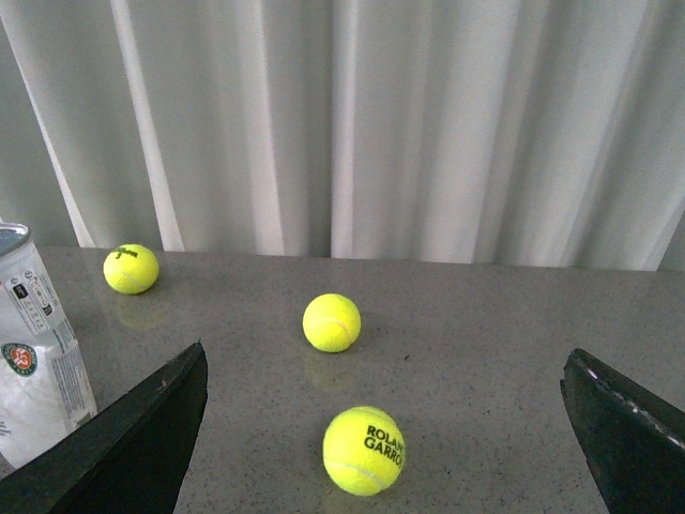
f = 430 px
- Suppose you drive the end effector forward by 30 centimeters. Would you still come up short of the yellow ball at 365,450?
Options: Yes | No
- No
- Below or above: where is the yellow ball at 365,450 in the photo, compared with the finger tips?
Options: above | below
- below
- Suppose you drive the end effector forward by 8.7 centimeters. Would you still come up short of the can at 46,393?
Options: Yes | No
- Yes
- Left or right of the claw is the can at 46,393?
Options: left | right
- left
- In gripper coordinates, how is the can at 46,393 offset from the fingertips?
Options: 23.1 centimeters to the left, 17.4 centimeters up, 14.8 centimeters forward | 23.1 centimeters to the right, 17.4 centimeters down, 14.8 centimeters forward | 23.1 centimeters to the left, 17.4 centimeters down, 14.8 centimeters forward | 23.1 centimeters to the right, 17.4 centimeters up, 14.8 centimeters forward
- 23.1 centimeters to the left, 17.4 centimeters down, 14.8 centimeters forward
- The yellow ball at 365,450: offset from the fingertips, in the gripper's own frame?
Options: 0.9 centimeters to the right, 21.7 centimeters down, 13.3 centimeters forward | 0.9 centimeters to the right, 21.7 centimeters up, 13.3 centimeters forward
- 0.9 centimeters to the right, 21.7 centimeters down, 13.3 centimeters forward
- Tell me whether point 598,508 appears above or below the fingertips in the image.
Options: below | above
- below
